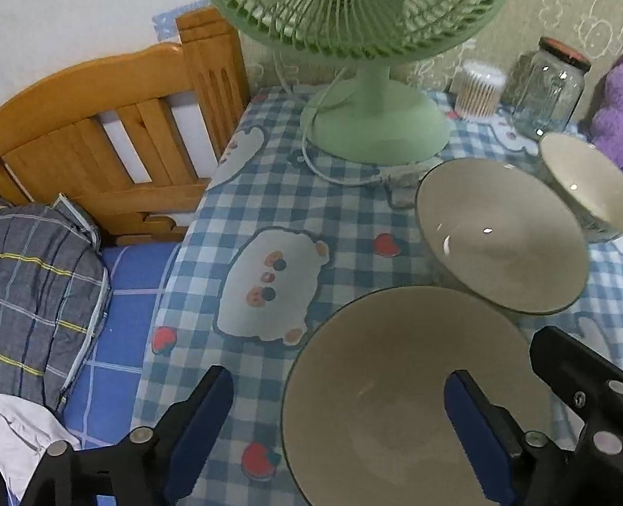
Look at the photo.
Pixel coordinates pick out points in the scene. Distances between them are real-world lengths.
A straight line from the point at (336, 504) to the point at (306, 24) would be 265 millimeters long.
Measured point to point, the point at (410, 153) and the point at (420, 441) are 265 millimeters apart.
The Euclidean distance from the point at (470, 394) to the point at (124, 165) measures 697 millimeters.
